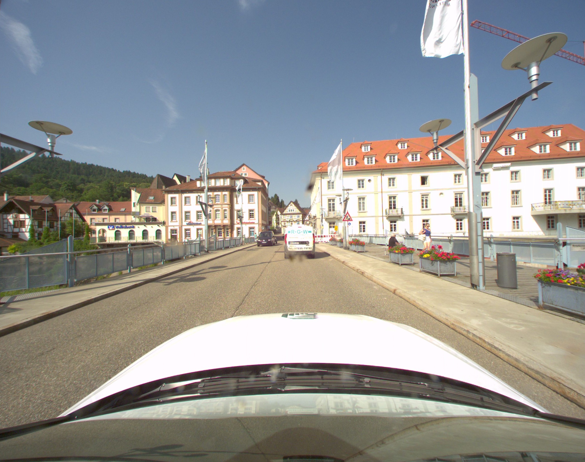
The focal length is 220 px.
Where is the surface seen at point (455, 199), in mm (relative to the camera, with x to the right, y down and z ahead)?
(22538, -4215, 31051)

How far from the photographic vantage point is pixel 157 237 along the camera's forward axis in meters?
44.1

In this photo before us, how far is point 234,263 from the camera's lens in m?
10.9

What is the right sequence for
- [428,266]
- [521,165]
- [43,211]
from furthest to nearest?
[43,211], [521,165], [428,266]

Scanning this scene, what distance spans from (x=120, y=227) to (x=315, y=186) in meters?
38.8

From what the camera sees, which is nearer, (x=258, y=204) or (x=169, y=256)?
(x=169, y=256)

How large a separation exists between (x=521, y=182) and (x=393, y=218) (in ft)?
57.1

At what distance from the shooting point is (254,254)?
1512cm

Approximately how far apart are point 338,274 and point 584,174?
43681mm

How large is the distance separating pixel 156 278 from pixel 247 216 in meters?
36.6

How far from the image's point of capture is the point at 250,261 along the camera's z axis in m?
11.4

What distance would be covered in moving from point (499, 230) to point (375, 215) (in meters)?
16.7

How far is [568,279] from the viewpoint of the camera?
3429 mm

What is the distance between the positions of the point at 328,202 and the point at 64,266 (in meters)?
30.4

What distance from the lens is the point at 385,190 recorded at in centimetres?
3246

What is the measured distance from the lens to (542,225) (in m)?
29.6

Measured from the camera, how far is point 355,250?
15158 millimetres

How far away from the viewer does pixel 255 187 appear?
4296 cm

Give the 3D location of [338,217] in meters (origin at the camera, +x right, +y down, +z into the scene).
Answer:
(6.24, -1.86, 32.81)

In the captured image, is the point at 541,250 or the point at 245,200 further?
the point at 245,200

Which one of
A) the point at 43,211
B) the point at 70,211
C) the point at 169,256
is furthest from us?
the point at 70,211

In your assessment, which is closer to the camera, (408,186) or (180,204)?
(408,186)

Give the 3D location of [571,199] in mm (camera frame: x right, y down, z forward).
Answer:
(36095, -3937, 28768)
